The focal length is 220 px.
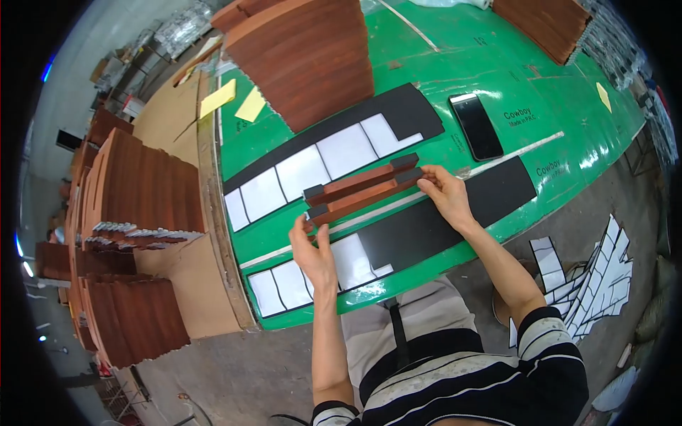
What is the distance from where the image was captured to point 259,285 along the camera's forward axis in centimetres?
41.0

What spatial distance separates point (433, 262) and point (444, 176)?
14.9cm

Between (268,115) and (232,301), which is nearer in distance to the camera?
(232,301)

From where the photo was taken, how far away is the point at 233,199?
0.441 meters

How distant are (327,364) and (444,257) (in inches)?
10.74

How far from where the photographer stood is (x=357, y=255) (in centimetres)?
39.2

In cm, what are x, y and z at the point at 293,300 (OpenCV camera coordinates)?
(-11.4, 17.1, 39.5)

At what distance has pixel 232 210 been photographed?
440 mm

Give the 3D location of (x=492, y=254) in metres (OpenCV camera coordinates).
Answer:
(0.225, 0.064, 0.290)

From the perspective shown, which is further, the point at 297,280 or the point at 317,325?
the point at 297,280

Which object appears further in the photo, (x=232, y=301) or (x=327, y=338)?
(x=232, y=301)

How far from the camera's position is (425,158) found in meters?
0.384

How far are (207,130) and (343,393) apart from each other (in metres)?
0.730

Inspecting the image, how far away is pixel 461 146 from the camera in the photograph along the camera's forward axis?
0.386 m

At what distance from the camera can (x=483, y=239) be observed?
0.297 metres

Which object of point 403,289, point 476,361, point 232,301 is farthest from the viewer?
point 232,301

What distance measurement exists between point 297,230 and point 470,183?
1.064ft

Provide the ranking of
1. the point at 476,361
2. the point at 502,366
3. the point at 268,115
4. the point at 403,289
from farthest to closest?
the point at 268,115 → the point at 403,289 → the point at 476,361 → the point at 502,366

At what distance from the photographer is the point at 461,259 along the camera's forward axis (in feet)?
1.175

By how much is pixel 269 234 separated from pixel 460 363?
41.2 cm

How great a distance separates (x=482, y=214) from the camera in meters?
0.358

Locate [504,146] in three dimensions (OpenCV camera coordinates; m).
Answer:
(0.326, -0.143, 0.363)

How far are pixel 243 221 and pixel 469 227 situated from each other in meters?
0.434
